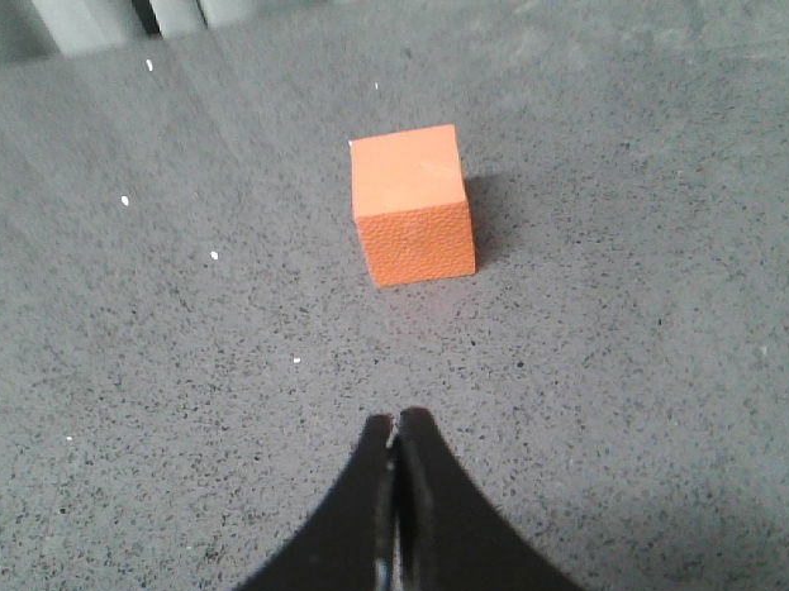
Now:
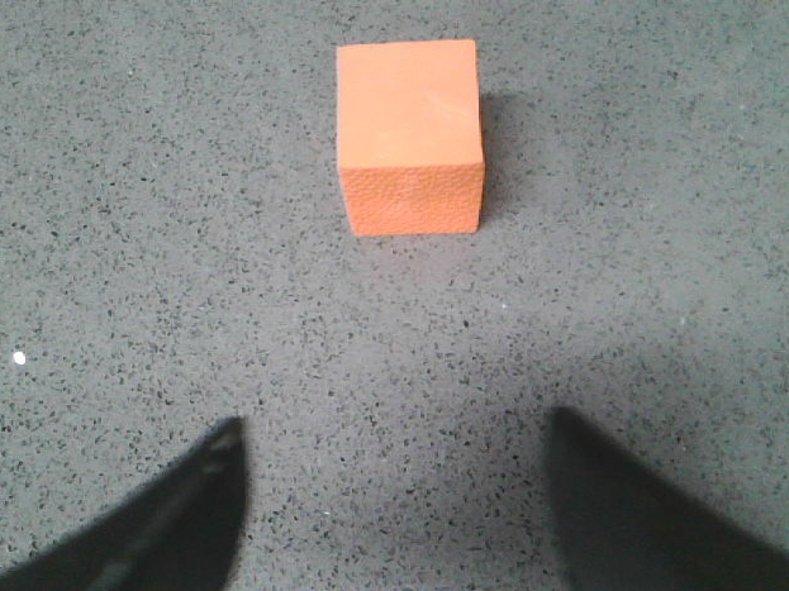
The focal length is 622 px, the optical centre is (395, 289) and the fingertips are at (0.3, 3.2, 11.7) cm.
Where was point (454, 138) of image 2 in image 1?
[442, 187]
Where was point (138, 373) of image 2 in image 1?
[200, 408]
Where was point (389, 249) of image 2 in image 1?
[404, 294]
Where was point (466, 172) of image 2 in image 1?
[455, 211]
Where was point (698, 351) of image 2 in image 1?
[677, 343]
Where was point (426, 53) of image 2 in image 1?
[418, 137]
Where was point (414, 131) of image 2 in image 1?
[412, 187]
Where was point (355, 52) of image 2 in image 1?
[365, 142]
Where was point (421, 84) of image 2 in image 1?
[415, 156]
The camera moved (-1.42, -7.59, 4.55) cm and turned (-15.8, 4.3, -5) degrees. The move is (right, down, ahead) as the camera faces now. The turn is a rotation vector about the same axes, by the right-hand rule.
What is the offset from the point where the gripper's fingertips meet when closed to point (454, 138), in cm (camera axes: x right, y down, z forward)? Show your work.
Same point in image 1: (442, 187)
Lens distortion: small
Without the rotation = (442, 187) rotated by (15.8, -4.3, 5) degrees = (414, 1)
Parallax in y = 1 − 138 = -137 px
Pixels from centre = 1 − 289 = -288 px
Depth = (focal length × move down − pixels from centre × move ahead) ÷ parallax = (622 × (-7.59) − (-288) × 4.55) ÷ (-137) = (-4720.98 − (-1310.4)) ÷ (-137) = -3410.58 ÷ (-137) = 24.9 cm
Right of the camera = (x − centre x) × depth ÷ focal length = (454 − 395) × 24.9 ÷ 622 = 2.4 cm
Down from the camera = (y − centre y) × depth ÷ focal length = (138 − 289) × 24.9 ÷ 622 = -6.0 cm
From the fingertips = (right, down, depth) − fingertips = (2.4, -6.0, 24.9) − (0.3, 3.2, 11.7) = (2.1, -9.2, 13.2) cm
Is that point where the fingertips would close? no
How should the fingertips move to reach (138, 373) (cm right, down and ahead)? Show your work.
Same point in image 1: (200, 408)
Lens distortion: small
Without the rotation = (200, 408) rotated by (15.8, -4.3, 5) degrees = (147, 216)
Parallax in y = 216 − 373 = -157 px
Pixels from centre = 216 − 289 = -73 px
Depth = (focal length × move down − pixels from centre × move ahead) ÷ parallax = (622 × (-7.59) − (-73) × 4.55) ÷ (-157) = (-4720.98 − (-332.15)) ÷ (-157) = -4388.83 ÷ (-157) = 28.0 cm
Right of the camera = (x − centre x) × depth ÷ focal length = (138 − 395) × 28.0 ÷ 622 = -11.6 cm
Down from the camera = (y − centre y) × depth ÷ focal length = (373 − 289) × 28.0 ÷ 622 = 3.8 cm
From the fingertips = (right, down, depth) − fingertips = (-11.6, 3.8, 28.0) − (0.3, 3.2, 11.7) = (-11.9, 0.6, 16.3) cm
Is that point where the fingertips would close? no
